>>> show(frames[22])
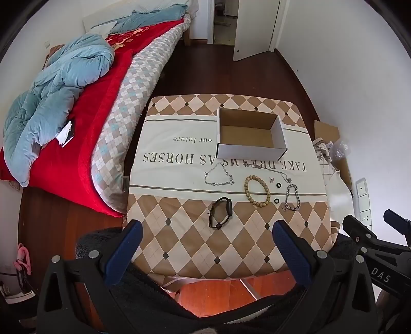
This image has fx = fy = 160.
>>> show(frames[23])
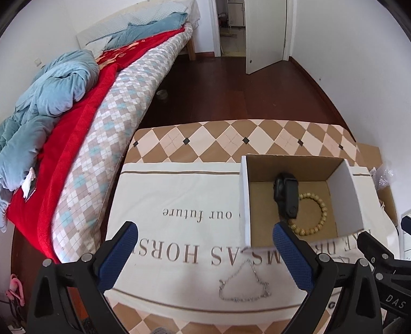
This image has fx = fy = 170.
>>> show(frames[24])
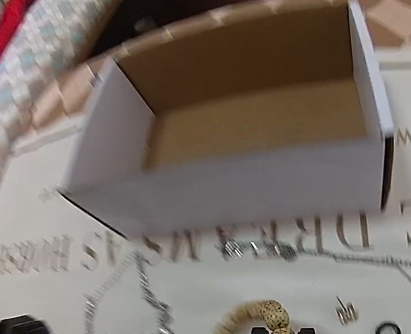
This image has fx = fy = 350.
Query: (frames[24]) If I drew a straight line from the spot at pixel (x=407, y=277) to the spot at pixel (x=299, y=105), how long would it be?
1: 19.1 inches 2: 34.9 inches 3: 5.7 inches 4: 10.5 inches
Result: 3
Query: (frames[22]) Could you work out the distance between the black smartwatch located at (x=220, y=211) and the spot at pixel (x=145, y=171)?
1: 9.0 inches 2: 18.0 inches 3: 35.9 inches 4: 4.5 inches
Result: 1
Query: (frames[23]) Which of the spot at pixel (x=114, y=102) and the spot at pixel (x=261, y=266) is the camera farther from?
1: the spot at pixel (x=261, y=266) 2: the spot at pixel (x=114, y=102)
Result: 2
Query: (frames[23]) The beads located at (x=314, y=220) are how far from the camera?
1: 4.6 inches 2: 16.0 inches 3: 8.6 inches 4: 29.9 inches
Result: 3
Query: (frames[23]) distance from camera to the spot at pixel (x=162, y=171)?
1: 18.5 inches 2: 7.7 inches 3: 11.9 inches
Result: 3
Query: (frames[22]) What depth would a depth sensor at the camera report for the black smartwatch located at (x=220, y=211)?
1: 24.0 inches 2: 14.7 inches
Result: 2
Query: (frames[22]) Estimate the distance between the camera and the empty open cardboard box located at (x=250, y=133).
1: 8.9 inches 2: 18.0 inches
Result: 2
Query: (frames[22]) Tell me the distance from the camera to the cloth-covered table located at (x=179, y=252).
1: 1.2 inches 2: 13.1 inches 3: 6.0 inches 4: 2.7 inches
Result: 2
